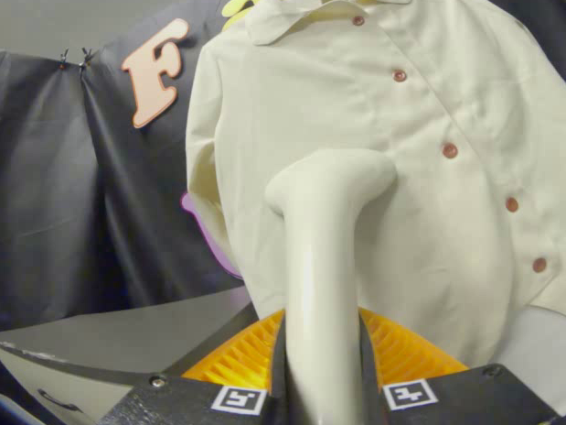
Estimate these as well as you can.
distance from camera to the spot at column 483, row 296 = 0.20 m
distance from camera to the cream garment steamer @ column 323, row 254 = 0.13 m
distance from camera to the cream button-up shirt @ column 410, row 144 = 0.24 m
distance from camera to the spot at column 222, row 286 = 0.72 m
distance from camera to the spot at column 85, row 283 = 0.60 m
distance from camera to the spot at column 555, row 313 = 0.18 m
